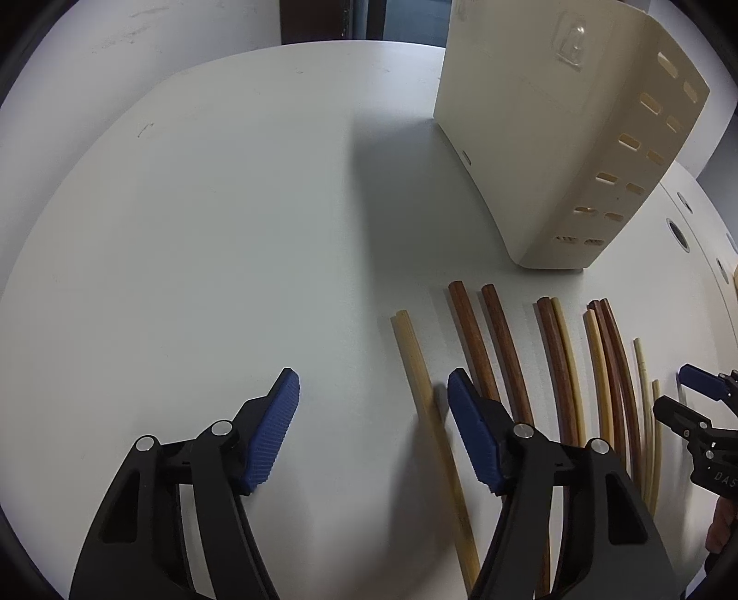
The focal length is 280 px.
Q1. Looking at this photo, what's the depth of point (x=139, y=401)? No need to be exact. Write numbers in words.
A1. Ten centimetres.

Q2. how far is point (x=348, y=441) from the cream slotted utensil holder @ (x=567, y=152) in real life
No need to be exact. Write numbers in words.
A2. Fifteen centimetres.

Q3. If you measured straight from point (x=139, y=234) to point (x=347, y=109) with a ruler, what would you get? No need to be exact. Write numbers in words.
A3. Twenty-two centimetres.

